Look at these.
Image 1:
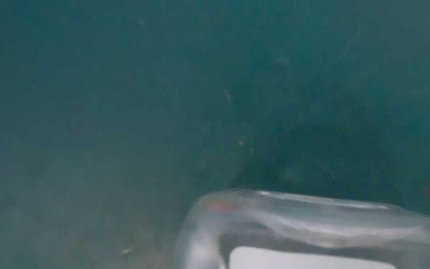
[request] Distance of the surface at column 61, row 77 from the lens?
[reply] 0.110 metres
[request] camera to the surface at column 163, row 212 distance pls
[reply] 0.101 metres
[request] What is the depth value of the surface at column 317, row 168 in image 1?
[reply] 0.092 metres
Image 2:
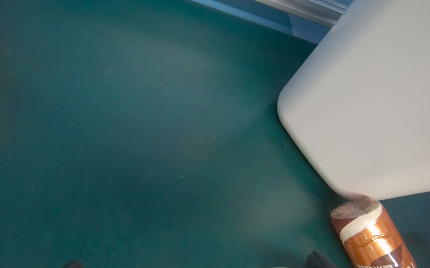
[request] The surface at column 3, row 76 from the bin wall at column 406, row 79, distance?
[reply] 0.415 metres
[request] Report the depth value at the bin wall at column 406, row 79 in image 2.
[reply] 0.213 metres
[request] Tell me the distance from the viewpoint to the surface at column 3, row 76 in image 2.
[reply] 0.227 metres
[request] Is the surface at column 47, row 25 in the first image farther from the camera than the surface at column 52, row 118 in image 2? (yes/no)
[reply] No
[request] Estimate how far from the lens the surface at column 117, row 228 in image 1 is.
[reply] 0.104 metres
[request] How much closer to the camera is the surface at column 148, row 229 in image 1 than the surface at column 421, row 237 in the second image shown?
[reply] 0.266 metres
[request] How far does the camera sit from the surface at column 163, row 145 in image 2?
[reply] 0.268 metres
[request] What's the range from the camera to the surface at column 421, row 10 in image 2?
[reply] 0.190 metres
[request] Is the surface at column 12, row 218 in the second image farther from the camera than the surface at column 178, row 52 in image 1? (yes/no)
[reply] Yes
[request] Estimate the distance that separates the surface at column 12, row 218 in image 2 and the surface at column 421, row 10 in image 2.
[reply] 0.386 metres
